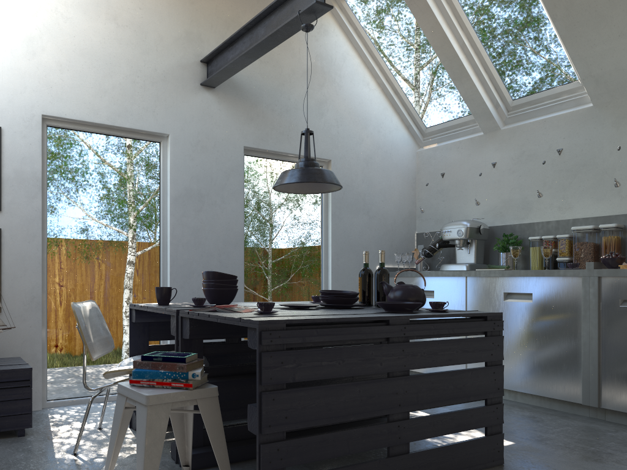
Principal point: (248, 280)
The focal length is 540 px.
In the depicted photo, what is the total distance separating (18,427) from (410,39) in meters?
4.64

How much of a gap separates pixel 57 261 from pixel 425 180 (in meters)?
3.83

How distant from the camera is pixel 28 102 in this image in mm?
3802

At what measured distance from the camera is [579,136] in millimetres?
4322

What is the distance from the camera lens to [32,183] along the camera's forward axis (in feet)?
12.5

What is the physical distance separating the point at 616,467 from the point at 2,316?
3798mm

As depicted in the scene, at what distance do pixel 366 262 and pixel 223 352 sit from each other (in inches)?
44.2

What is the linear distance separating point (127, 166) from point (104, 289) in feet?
3.28

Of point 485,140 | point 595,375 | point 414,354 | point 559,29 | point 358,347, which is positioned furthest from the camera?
point 485,140

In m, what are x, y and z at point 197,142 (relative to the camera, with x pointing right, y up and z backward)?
(-0.40, 1.16, -4.47)

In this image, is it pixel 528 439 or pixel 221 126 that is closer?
pixel 528 439

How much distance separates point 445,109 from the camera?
5.36m

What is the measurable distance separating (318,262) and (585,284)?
222 cm

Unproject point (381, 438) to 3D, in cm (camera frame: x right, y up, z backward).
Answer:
(58, -70, -236)

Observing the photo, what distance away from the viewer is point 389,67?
538 centimetres

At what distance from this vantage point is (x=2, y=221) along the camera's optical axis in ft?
12.2

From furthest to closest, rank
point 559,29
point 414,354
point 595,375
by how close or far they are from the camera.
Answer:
point 559,29 → point 595,375 → point 414,354

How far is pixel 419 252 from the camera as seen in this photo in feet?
18.5

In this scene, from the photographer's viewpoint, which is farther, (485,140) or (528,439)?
(485,140)

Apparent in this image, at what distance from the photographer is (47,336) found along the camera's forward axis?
13.0ft

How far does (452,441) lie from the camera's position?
319 cm

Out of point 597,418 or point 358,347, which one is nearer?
point 358,347

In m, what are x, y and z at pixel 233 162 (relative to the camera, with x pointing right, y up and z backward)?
(-0.11, 1.03, -4.64)
